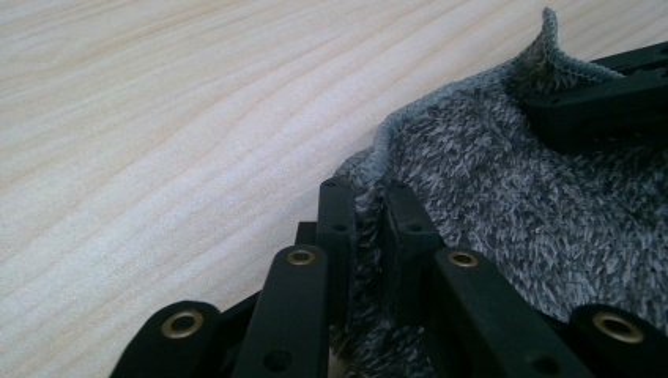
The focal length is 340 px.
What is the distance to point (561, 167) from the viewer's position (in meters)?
0.110

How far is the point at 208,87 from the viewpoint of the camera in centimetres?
13.4

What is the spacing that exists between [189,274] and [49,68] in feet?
0.333

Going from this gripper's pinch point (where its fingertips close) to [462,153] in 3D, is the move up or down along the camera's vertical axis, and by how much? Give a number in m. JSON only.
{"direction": "up", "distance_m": 0.018}

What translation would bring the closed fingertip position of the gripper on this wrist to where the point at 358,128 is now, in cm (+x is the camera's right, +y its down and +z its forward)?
(0.0, -3.1, 1.8)

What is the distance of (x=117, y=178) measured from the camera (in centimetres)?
11.5

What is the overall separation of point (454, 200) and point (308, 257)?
1.98 inches

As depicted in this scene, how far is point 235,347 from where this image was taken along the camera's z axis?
0.064 meters

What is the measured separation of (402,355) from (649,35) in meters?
0.203

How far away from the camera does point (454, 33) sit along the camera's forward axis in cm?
15.9

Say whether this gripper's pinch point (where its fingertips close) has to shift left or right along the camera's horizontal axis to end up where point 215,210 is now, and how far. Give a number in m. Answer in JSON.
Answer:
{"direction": "left", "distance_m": 0.049}

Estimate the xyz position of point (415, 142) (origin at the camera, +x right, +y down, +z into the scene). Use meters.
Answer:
(0.025, -0.015, 0.107)

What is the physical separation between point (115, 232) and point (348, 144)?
0.274 ft

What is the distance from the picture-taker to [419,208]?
8.3cm

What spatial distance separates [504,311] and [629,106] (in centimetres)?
8.5

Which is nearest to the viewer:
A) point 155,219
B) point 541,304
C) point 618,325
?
point 618,325

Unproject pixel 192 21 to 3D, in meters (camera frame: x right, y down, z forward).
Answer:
(-0.061, -0.073, 0.148)

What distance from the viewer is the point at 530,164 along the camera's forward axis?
10.8 centimetres

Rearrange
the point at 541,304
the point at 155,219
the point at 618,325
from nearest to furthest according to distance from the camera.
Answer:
the point at 618,325, the point at 541,304, the point at 155,219

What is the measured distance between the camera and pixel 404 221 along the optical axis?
0.257 ft

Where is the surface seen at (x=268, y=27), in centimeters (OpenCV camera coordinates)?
(-2.9, -7.1, 15.0)

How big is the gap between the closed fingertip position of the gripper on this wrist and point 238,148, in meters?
0.050

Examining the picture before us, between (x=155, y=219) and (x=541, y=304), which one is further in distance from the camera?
(x=155, y=219)

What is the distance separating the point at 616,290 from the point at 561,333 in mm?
52

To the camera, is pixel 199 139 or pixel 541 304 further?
pixel 199 139

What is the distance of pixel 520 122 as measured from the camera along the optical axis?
0.381ft

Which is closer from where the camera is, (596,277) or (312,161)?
(596,277)
